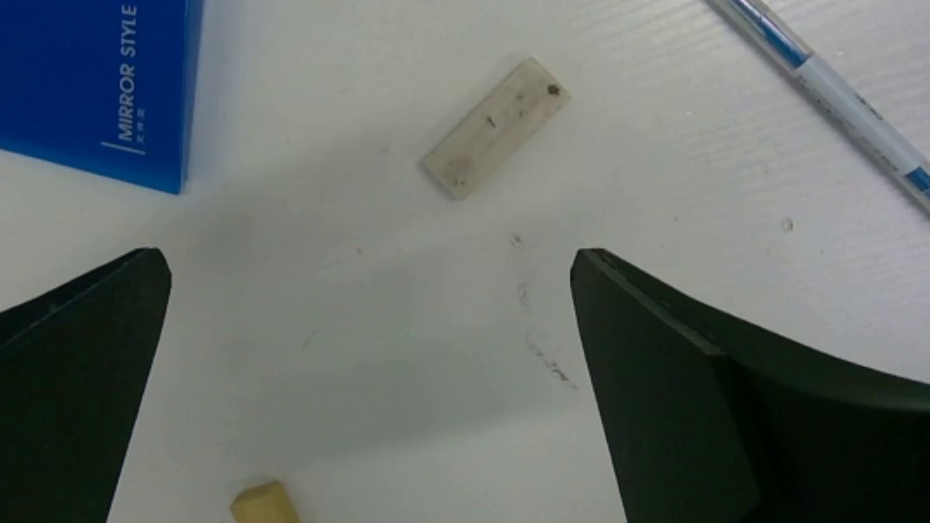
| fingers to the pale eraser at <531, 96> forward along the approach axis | 90 millimetres. |
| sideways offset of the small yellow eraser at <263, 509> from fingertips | 50 millimetres left. |
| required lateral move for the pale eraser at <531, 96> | Right. |
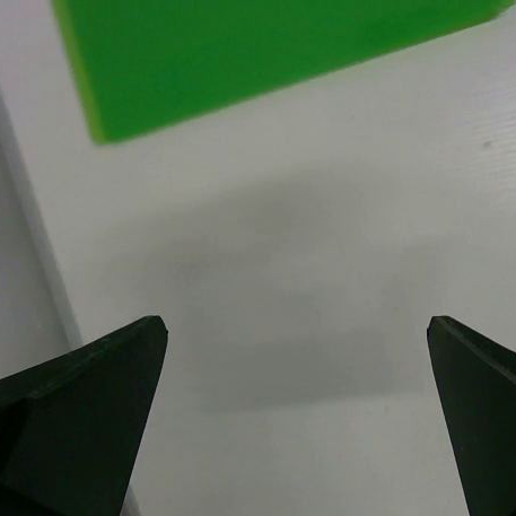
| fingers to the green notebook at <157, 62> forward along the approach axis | 171 millimetres. |
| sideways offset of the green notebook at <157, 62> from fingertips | 83 millimetres left. |
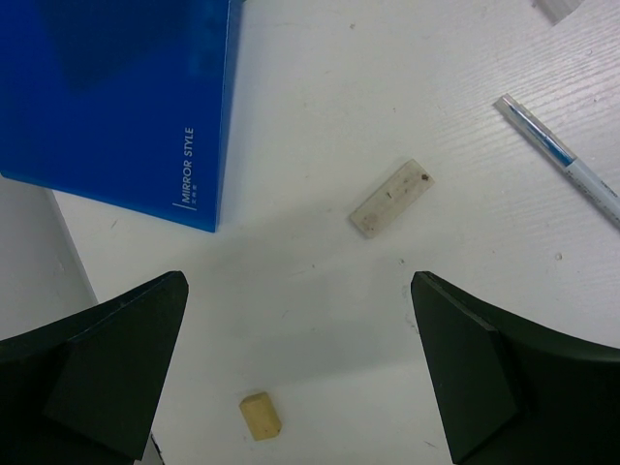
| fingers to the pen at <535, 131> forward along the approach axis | 101 millimetres. |
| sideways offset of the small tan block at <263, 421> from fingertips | 32 millimetres left. |
